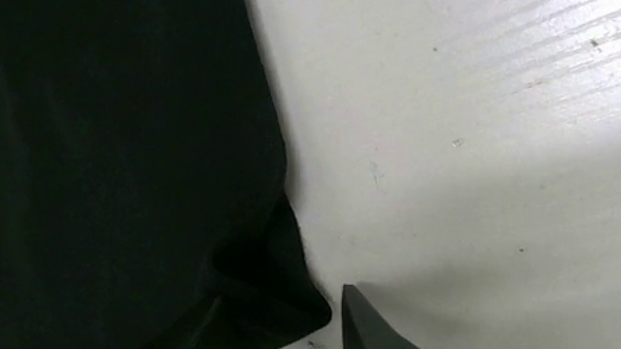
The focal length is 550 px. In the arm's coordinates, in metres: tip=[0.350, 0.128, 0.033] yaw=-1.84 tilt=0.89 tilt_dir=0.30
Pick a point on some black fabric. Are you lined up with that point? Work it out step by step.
Black fabric: pixel (102, 0)
Spot straight below the gripper: (301, 292)
Gap right in the image ≈ -0.073 m
Gap up in the image ≈ 0.089 m
Image right, in the arm's axes = (cos(yaw), sin(yaw)) = (cos(-1.84), sin(-1.84)) = (-0.266, -0.964)
Image up, in the arm's axes = (-sin(yaw), cos(yaw)) = (0.964, -0.266)
Move = gap right * image right + gap up * image up = -0.073 * (-0.266, -0.964) + 0.089 * (0.964, -0.266) = (0.105, 0.047) m
Target = tip + move = (0.350, 0.128) + (0.105, 0.047) = (0.455, 0.175) m
Length of the move = sqrt(0.105^2 + 0.047^2) = 0.115 m
Lined up (within 0.02 m)? 0.115 >= 0.02, so no
